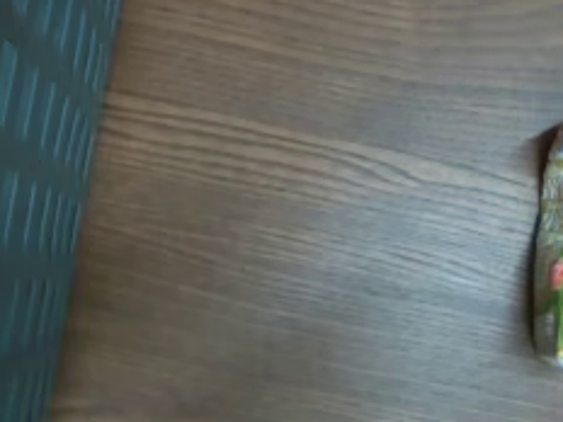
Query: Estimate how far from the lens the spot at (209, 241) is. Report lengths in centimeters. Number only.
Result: 43.8
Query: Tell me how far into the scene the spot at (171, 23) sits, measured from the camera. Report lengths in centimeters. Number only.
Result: 45.0
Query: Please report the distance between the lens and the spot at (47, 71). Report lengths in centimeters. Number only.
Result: 29.1
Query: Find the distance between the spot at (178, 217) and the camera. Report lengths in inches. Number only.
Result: 17.3
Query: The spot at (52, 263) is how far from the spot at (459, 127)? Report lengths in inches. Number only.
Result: 8.8
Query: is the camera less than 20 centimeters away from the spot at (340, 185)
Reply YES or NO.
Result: NO
